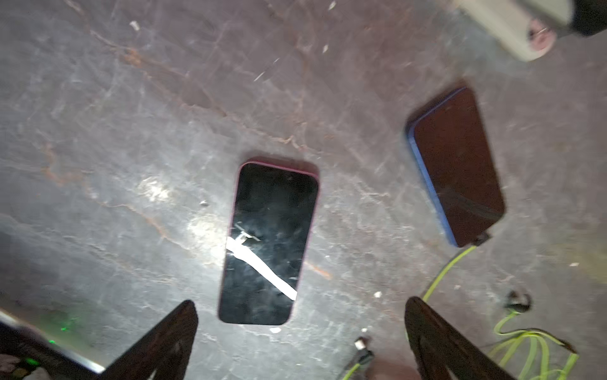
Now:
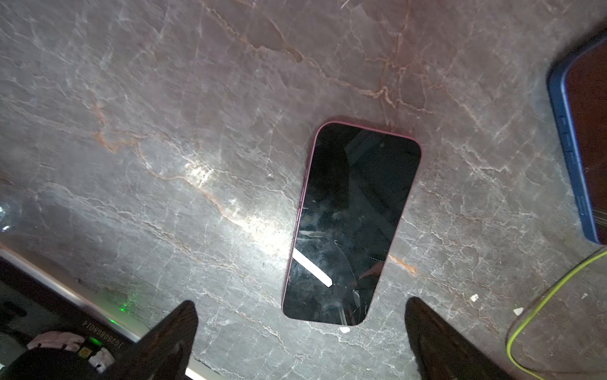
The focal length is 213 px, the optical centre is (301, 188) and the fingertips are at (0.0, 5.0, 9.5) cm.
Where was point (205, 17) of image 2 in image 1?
[147, 82]
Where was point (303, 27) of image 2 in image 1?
[226, 92]
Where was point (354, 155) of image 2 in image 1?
[269, 186]
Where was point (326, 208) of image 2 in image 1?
[250, 227]
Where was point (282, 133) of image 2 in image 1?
[213, 169]
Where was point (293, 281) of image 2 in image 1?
[226, 289]
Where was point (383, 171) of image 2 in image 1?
[292, 198]
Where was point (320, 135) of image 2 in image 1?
[242, 172]
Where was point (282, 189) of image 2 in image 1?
[214, 213]
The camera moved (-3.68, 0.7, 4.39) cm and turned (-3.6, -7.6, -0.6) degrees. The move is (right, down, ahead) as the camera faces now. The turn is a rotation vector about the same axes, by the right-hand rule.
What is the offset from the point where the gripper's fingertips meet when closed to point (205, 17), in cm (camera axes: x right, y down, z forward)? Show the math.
Same point in image 1: (147, 82)
Lens distortion: small
Corrected for the turn = (147, 82) rotated by (3.6, 7.6, 0.6) degrees = (183, 73)
Disparity in y = 73 - 17 = 56 px
Pixels from centre = 73 - 188 = -115 px
Depth = (focal length × move down - pixels from centre × move ahead) / disparity = (213 × 0.7 - (-115) × 4.39) / 56 = (149.1 - (-504.85)) / 56 = 653.95 / 56 = 11.7 cm
Right of the camera ≈ -5.3 cm
Down from the camera ≈ -8.8 cm
From the fingertips = (right, down, depth) - fingertips = (-5.3, -8.8, 11.7) - (0.0, 5.0, 9.5) = (-5.3, -13.8, 2.2) cm
Between the fingers? no
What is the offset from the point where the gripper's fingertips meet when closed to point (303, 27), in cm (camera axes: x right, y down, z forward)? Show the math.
Same point in image 1: (226, 92)
Lens distortion: small
Corrected for the turn = (226, 92) rotated by (3.6, 7.6, 0.6) degrees = (256, 79)
Disparity in y = 79 - 27 = 52 px
Pixels from centre = 79 - 188 = -109 px
Depth = (focal length × move down - pixels from centre × move ahead) / disparity = (213 × 0.7 - (-109) × 4.39) / 52 = (149.1 - (-478.51)) / 52 = 627.61 / 52 = 12.1 cm
Right of the camera ≈ 0.1 cm
Down from the camera ≈ -8.6 cm
From the fingertips = (right, down, depth) - fingertips = (0.1, -8.6, 12.1) - (0.0, 5.0, 9.5) = (0.1, -13.6, 2.6) cm
Between the fingers? no
